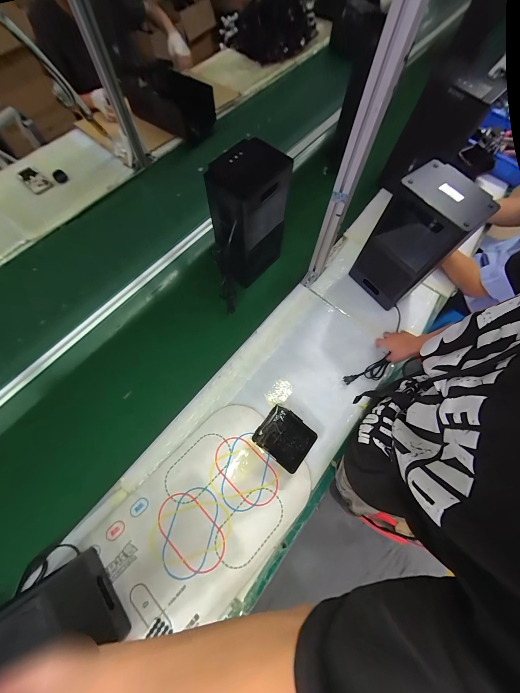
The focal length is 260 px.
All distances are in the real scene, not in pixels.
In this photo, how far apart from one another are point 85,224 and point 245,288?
0.685 metres

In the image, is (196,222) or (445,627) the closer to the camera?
(445,627)

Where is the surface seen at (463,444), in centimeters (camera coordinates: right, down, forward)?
(16.6, 8.1, 21.6)

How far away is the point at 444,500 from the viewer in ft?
0.663

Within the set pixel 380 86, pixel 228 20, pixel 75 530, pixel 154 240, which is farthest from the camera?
pixel 228 20

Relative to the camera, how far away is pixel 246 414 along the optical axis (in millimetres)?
751

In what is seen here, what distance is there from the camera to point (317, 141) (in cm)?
116.9

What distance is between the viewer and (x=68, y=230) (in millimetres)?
1008

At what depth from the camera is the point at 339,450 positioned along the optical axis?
0.732 metres

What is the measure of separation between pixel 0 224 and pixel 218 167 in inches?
40.76

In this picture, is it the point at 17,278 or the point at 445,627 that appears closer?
the point at 445,627

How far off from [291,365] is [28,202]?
4.076 ft

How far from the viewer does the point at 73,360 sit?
858mm

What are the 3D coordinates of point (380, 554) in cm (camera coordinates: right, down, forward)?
(57.4, 98.9, 125.5)

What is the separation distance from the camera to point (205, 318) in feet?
3.177

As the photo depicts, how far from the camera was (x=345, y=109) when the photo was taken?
1.060 meters

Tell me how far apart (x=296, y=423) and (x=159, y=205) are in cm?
100.5

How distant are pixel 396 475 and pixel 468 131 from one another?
111.5 cm

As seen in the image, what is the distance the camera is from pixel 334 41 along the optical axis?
151.2 centimetres

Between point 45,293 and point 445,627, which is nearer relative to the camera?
point 445,627

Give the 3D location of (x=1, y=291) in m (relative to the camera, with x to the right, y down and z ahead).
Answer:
(-0.910, -0.195, 0.931)

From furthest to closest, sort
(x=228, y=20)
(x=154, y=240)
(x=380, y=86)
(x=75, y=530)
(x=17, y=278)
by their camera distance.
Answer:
(x=228, y=20) → (x=154, y=240) → (x=17, y=278) → (x=75, y=530) → (x=380, y=86)

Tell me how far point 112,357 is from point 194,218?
2.403ft
